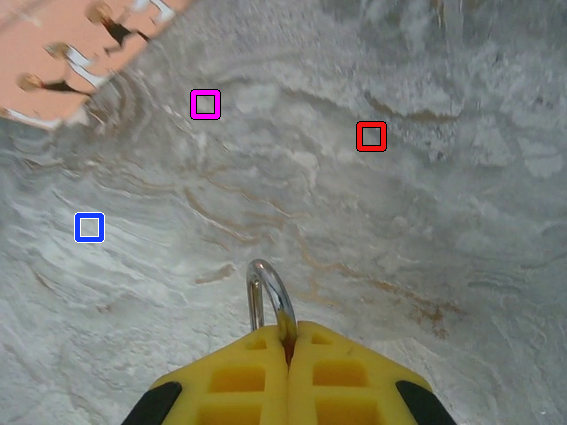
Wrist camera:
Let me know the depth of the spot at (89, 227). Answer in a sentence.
I'd say 21.5 cm.
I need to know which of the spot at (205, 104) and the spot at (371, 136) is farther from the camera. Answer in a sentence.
The spot at (205, 104) is farther.
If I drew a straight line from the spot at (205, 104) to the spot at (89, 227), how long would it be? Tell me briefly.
Best guess: 10.8 cm.
